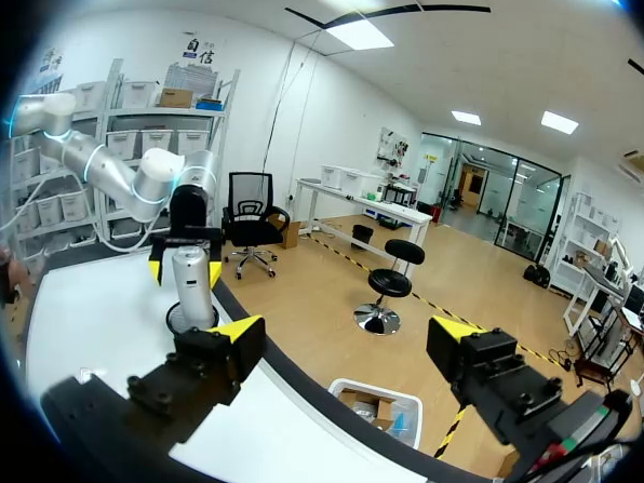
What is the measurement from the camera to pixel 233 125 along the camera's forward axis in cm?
224.0

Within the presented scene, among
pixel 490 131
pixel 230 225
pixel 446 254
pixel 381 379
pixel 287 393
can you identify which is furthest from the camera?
pixel 490 131

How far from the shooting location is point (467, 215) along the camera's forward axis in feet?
16.84

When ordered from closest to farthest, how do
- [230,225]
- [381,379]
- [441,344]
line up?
[441,344]
[381,379]
[230,225]

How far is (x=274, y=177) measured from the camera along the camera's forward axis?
2.91 meters

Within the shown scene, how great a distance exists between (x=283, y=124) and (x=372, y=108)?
2060 millimetres

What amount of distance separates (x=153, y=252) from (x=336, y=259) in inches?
92.23

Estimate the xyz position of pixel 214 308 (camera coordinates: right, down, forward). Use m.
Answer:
(-0.175, 0.107, 0.327)

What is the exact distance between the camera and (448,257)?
3.25m

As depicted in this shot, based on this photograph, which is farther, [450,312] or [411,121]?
[411,121]

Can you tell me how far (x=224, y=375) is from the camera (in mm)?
67

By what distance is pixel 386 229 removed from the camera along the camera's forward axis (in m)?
4.04

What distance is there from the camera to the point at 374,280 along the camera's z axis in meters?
1.52

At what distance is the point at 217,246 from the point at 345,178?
2.06m

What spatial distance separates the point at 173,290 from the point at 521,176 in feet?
22.16

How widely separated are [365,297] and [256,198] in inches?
53.76

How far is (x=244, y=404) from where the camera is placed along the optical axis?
0.26m

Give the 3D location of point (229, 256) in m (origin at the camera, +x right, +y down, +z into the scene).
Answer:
(-0.937, 0.153, 2.171)

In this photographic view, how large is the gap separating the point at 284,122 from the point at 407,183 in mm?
3790

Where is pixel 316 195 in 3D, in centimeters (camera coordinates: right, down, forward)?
(-8.2, -61.3, 297.1)

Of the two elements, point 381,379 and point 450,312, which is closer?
point 381,379

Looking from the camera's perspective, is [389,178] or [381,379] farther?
[389,178]

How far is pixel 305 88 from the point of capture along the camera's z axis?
104.44 inches
